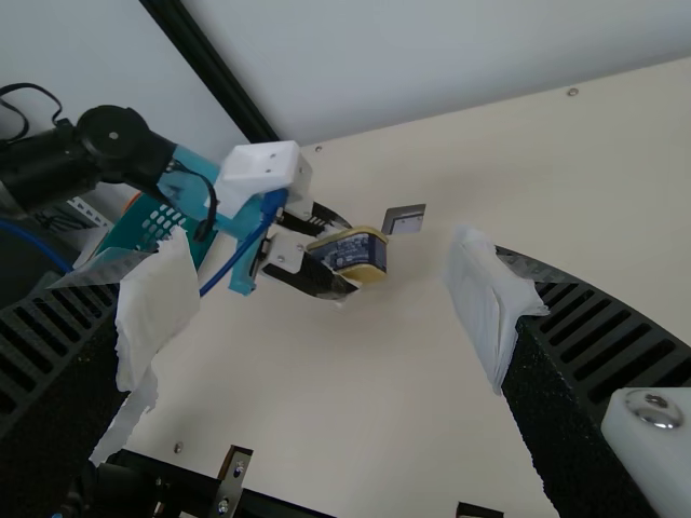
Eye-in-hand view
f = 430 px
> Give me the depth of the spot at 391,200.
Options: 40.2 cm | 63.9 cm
63.9 cm
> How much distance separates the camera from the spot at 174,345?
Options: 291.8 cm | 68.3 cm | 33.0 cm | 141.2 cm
68.3 cm
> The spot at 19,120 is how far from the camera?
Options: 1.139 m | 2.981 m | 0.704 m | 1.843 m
1.139 m
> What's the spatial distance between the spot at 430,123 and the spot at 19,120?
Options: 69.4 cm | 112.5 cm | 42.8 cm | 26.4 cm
112.5 cm
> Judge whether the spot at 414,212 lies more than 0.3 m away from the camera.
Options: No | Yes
Yes
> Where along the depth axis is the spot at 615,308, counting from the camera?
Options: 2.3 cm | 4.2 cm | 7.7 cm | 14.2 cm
7.7 cm
